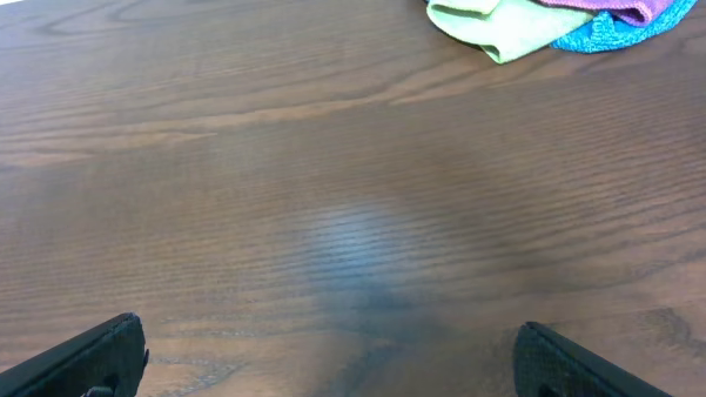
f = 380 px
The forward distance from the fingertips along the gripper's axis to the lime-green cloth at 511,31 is 0.257 metres.
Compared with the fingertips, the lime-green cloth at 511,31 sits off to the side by 0.143 metres right.
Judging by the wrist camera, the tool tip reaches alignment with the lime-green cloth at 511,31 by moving up.
